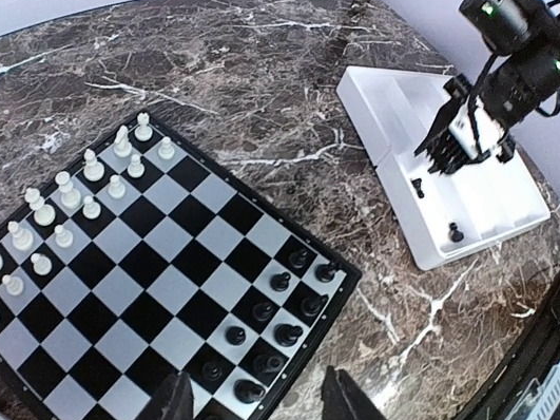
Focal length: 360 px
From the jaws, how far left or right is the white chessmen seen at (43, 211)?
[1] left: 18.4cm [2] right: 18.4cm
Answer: [1]
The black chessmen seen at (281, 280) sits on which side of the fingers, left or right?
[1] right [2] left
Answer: [1]
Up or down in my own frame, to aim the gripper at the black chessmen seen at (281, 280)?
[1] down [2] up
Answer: [1]
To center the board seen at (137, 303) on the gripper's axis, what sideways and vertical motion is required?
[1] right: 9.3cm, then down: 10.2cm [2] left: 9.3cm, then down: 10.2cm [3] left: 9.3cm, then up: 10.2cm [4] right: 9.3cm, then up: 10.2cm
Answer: [2]
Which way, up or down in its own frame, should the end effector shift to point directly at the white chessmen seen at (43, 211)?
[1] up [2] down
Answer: [2]
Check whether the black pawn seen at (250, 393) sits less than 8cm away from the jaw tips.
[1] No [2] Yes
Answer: [1]
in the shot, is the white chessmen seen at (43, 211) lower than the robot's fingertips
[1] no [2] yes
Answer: [1]
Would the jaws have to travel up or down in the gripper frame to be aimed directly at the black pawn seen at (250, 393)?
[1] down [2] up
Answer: [1]
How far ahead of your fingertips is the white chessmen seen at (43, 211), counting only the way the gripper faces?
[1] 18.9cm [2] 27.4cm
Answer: [1]
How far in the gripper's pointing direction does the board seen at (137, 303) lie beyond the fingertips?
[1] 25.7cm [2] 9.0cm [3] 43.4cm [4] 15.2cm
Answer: [4]
